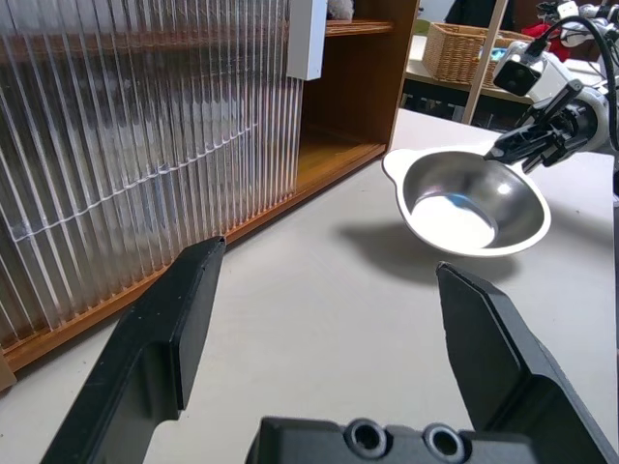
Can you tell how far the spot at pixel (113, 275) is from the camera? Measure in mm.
Close to 239 millimetres.
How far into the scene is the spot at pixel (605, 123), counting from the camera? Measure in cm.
Approximately 35.1 centimetres.
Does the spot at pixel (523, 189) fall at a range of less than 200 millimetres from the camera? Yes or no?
No
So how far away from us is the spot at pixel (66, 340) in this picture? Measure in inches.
Approximately 8.8 inches.
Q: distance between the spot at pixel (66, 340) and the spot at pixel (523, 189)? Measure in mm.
Approximately 378 millimetres.
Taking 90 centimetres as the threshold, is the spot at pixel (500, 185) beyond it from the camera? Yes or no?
No
